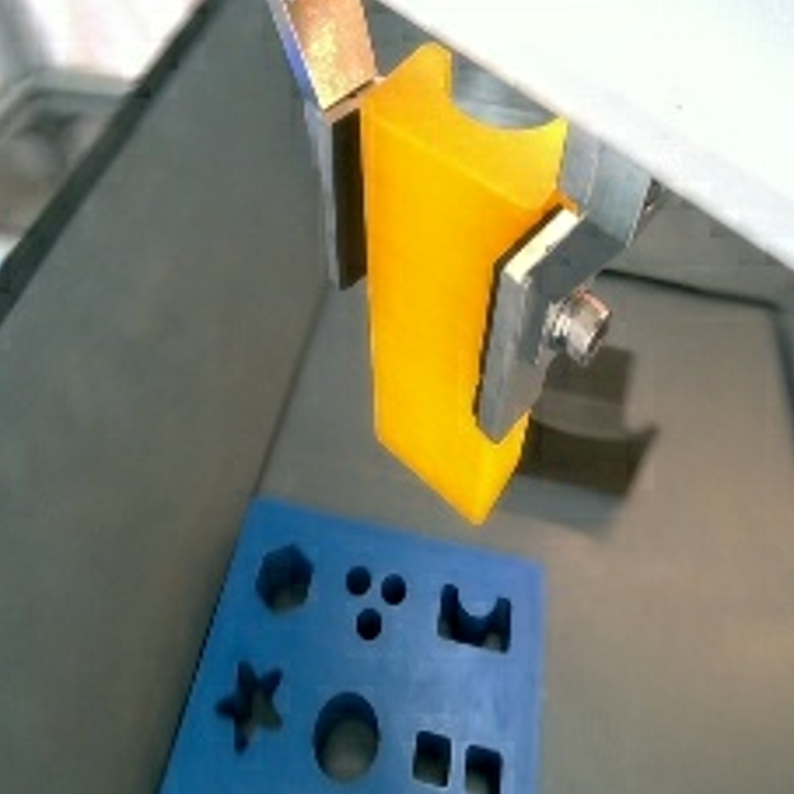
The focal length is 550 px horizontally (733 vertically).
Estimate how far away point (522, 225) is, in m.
0.12
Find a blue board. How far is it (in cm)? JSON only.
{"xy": [362, 704], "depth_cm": 37.8}
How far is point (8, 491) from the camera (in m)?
0.35
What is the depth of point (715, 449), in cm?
51.5
